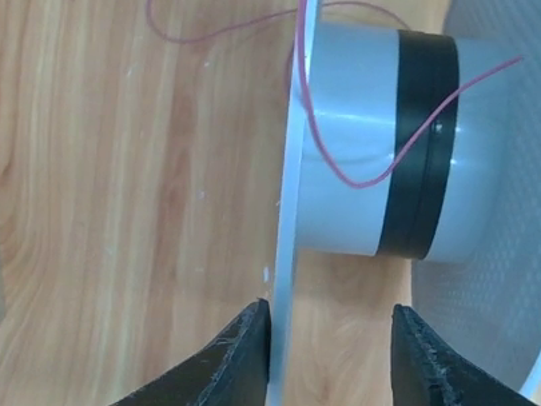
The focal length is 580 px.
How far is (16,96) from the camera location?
0.322 metres

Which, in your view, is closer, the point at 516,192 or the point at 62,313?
the point at 516,192

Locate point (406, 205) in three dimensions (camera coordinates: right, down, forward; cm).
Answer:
(4.0, 0.1, 16.7)

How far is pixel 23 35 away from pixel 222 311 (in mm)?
178

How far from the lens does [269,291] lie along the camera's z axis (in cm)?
30.9

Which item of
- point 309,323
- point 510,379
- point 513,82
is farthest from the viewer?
point 309,323

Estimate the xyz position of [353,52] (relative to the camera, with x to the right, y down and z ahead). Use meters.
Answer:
(0.024, -0.043, 0.167)

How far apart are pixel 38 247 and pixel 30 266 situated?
1.1 cm

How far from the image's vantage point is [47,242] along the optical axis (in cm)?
31.7

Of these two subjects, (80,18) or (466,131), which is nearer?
(466,131)

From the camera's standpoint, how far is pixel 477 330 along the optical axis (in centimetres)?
15.6

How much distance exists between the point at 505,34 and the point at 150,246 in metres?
0.213

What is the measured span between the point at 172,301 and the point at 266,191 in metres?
0.077

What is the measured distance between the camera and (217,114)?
0.315 m

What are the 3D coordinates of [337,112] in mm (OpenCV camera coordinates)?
(19, -25, 161)

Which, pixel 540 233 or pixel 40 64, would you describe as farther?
pixel 40 64

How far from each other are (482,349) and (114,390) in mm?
223

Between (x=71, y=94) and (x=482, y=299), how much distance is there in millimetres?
246

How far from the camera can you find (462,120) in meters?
0.160

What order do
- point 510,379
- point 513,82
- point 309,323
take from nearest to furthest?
point 510,379, point 513,82, point 309,323

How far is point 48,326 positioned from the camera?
0.315 metres

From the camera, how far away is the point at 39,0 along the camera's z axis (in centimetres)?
32.4

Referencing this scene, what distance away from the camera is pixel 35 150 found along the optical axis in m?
0.320
